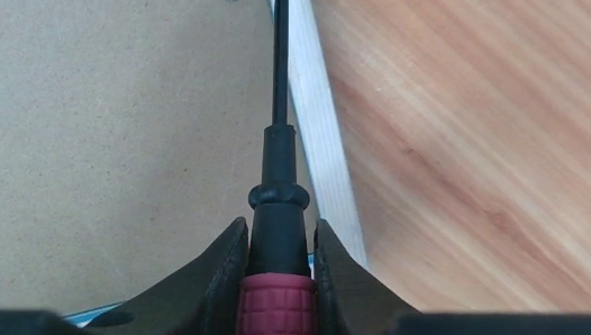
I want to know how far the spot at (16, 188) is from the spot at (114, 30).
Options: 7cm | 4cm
7cm
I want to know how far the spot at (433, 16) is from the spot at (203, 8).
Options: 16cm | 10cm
10cm
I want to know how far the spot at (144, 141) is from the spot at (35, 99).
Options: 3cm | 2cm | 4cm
4cm
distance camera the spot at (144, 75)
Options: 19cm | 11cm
19cm
